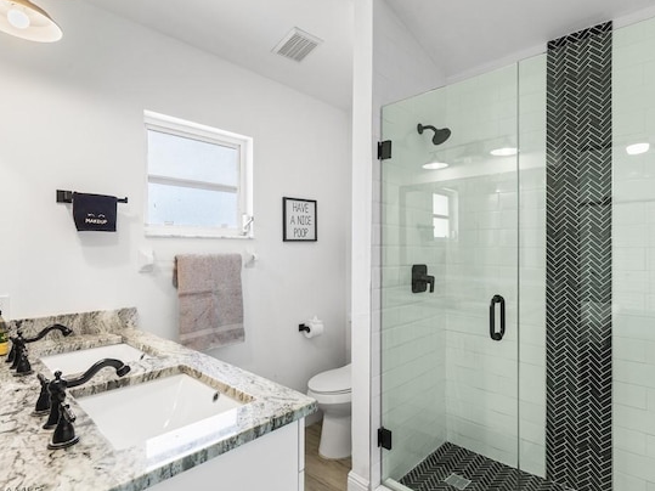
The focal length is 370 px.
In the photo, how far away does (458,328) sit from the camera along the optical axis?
2.17 m

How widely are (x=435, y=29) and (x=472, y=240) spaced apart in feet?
3.94

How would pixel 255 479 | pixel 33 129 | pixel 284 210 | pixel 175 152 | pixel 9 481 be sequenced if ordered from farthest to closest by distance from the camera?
1. pixel 284 210
2. pixel 175 152
3. pixel 33 129
4. pixel 255 479
5. pixel 9 481

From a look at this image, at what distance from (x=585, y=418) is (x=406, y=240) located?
1.29m

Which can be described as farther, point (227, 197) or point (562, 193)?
point (227, 197)

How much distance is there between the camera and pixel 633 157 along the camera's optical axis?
5.41 feet

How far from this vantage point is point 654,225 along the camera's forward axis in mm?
1600

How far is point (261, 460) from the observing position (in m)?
0.85

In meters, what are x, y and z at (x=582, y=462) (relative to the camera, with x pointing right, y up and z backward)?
(1.30, -1.10, -1.79)

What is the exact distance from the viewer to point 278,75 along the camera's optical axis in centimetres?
245

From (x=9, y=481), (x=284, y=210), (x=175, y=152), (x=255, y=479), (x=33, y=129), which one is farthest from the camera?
(x=284, y=210)

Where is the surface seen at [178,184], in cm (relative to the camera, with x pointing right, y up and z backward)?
(-85, 35, -215)

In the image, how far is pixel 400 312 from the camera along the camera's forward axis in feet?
6.41

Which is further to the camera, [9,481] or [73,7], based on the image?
[73,7]

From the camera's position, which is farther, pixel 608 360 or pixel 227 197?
pixel 227 197

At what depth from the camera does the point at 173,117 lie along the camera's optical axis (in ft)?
6.72

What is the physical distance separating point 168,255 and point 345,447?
150cm

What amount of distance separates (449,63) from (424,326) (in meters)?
1.70

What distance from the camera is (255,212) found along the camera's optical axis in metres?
2.40

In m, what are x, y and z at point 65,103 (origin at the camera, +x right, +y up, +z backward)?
(-1.17, 0.63, -1.71)

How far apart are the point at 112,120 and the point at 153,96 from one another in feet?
0.85

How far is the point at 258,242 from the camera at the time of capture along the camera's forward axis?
2414 millimetres

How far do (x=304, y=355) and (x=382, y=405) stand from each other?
0.94m
